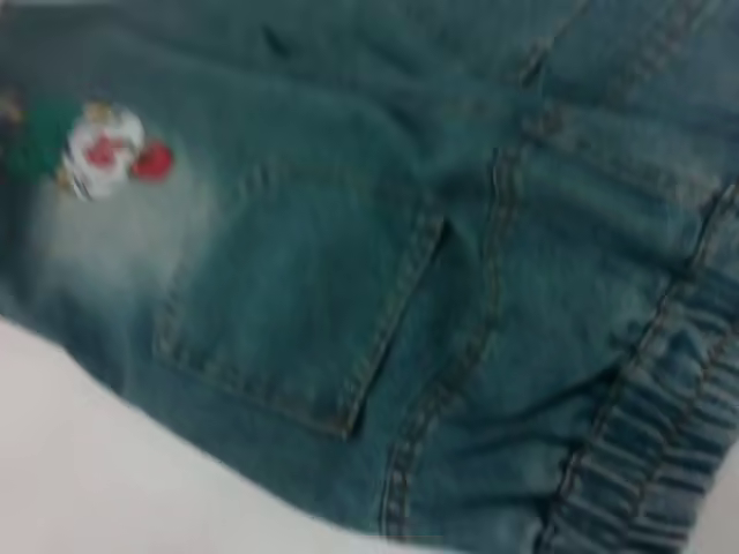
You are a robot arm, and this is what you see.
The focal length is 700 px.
**How far away does the ruched waist seen at column 658, row 461 sit from the point where this was shot?**
9.9 inches

**What is the distance between the camera and the back pocket seen at column 300, row 313?**
13.2 inches

**In the actual world, the back pocket seen at column 300, row 313 is how far from the ruched waist seen at column 658, row 461?**
6.6 inches

**Compute the norm of the vector from the spot at column 417, row 358 to the spot at column 450, row 36.**
6.5 inches

**In terms of distance from the camera, does the spot at column 417, row 358 exceed the spot at column 393, row 54? True or false?**
False

**Which is closest to the camera between the spot at column 439, row 124 and the spot at column 183, row 223?**
The spot at column 439, row 124

**Give the depth of the spot at column 450, row 36 relative to the camera.**
13.9 inches

